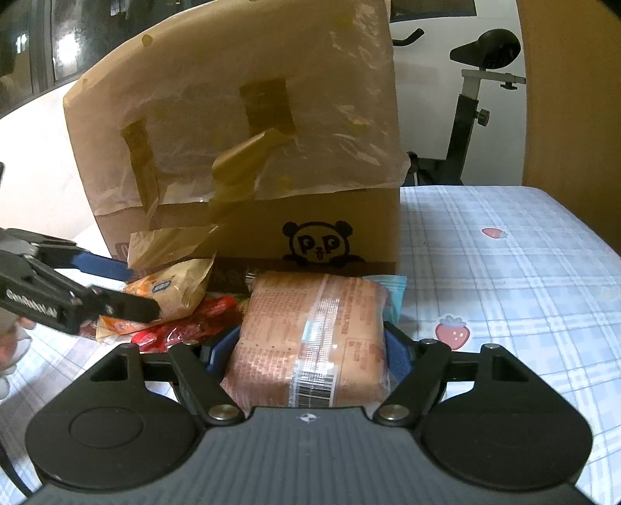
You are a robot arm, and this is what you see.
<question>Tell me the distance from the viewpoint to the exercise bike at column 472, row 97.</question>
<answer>65.6 cm</answer>
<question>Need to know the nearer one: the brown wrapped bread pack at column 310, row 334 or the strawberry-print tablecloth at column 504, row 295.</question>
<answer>The brown wrapped bread pack</answer>
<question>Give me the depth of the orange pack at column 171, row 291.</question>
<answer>18.0 cm</answer>
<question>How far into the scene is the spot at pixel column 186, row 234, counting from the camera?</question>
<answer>16.0 cm</answer>
